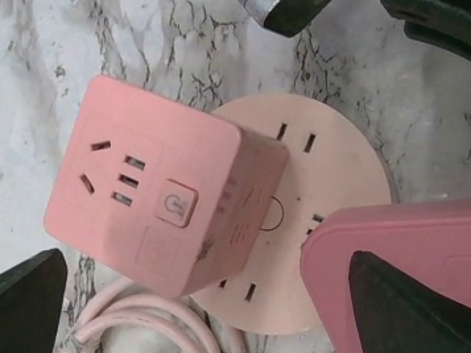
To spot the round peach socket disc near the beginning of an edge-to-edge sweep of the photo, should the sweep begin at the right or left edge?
right
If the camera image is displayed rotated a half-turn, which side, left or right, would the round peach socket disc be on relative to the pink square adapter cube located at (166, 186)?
left
